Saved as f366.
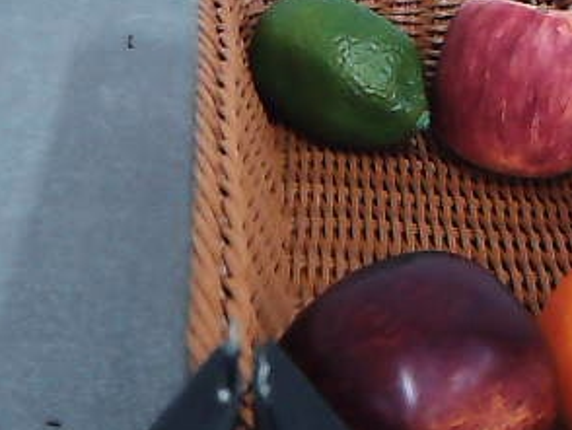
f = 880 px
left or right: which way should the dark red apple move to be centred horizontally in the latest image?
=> Left
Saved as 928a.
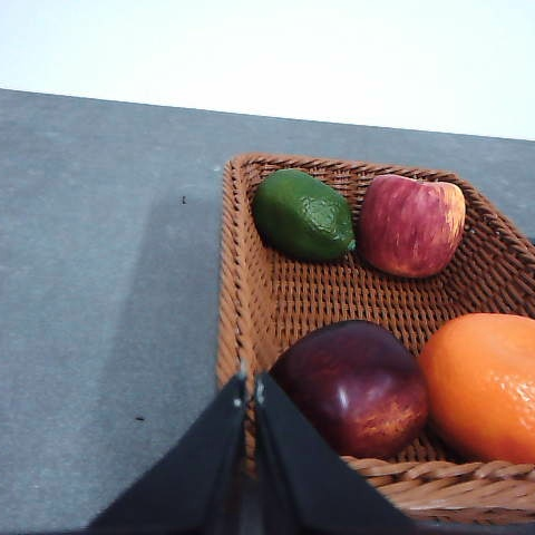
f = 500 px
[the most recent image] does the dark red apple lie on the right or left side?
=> Right
